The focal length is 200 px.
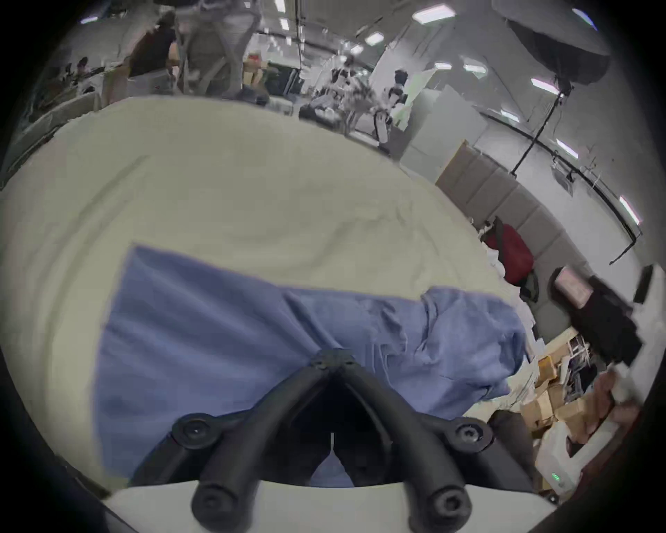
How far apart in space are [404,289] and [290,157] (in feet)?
1.131

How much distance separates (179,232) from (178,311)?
92 mm

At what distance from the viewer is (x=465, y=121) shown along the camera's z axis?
6.806 ft

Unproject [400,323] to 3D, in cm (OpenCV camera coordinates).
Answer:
(6.7, 5.6, 18.3)

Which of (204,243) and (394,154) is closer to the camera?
(204,243)

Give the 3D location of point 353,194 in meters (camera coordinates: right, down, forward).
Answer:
(0.039, -0.143, 0.373)

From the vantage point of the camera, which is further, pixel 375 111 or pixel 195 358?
pixel 375 111

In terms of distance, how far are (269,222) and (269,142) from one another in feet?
1.002

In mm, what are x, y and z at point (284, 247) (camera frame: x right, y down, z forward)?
(-53, -21, 206)

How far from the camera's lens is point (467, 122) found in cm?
207.4

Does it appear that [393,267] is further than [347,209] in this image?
No

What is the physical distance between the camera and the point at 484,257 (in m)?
0.583

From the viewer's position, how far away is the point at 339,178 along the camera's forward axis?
0.403 metres

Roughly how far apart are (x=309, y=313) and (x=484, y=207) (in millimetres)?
1064

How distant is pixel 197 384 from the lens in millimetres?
93

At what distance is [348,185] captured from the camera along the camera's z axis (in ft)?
1.308

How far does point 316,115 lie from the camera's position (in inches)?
107.49

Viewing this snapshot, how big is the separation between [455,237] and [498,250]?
28.4 cm

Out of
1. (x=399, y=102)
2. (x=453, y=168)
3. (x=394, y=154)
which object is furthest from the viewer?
(x=394, y=154)

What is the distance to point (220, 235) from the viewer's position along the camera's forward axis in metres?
0.177

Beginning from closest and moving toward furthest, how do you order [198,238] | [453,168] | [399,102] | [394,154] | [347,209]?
[198,238] → [347,209] → [453,168] → [399,102] → [394,154]

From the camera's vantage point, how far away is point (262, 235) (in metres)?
0.202

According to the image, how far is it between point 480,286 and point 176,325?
55.6 centimetres
